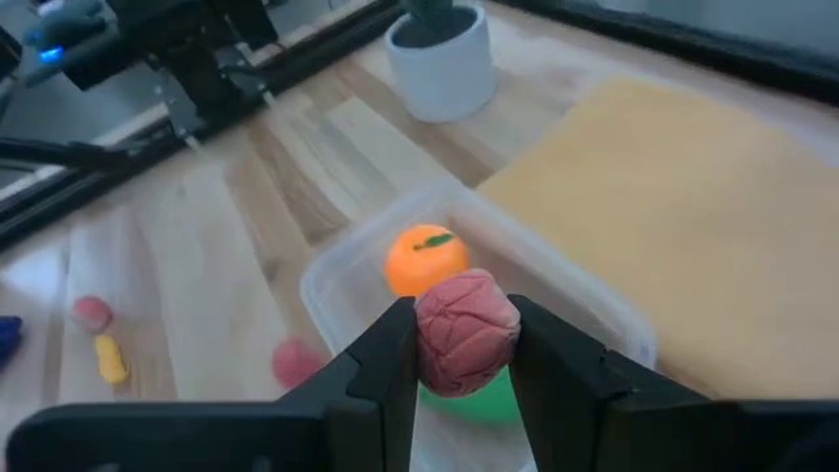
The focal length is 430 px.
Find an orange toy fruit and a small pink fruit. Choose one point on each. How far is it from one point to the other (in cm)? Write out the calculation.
Orange toy fruit: pixel (426, 255), depth ≈ 25.0 cm
Small pink fruit: pixel (92, 310), depth ≈ 35.4 cm
Gap in the image plane ≈ 28.4 cm
Depth gap = 35.4 - 25.0 = 10.4 cm
Total distance = √(gap in the image plane² + depth gap²) = √(28.4² + 10.4²) = 30.2 cm
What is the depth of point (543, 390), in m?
0.08
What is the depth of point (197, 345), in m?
0.32
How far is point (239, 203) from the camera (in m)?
0.42
